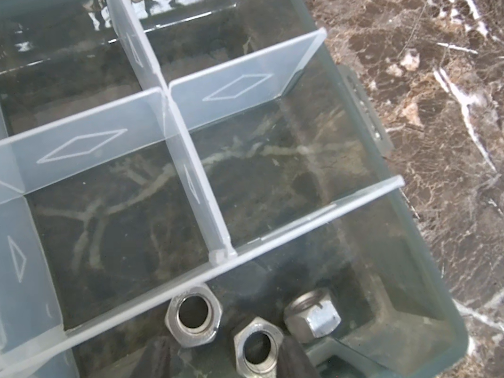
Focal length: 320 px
Input: Does the large silver hex nut at 196,309 appear on the left or right relative to the tool tip?
Output: left
Input: How far forward of the tool tip is the large silver hex nut at 196,309, along the tool axis (m)? Just the number.
Output: 0.045
